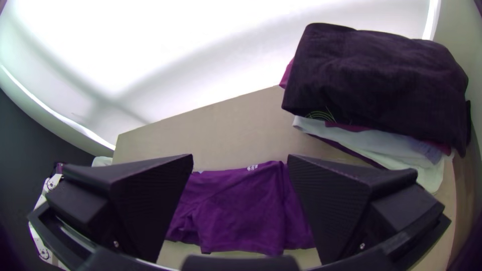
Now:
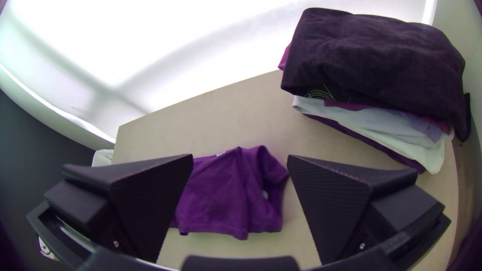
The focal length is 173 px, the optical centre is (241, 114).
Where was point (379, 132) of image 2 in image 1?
[379, 153]
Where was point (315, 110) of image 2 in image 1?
[315, 130]
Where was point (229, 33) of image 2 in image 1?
[230, 46]
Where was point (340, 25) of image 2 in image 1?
[344, 42]
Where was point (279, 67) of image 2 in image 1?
[281, 85]
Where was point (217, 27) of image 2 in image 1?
[217, 41]
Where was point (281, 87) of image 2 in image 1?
[282, 107]
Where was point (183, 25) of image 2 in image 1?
[183, 38]
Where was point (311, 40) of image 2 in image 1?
[313, 59]
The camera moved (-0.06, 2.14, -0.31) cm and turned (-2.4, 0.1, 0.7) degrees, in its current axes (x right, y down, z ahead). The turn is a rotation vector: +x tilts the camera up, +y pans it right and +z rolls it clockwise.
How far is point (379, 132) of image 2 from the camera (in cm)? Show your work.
Match in image 1: (379, 153)
Lens distortion: too large to triangulate
Depth by eye ≈ 20.6 cm
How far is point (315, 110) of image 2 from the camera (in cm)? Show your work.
Match in image 1: (315, 130)
Lens distortion: too large to triangulate
Depth by eye ≈ 27.7 cm
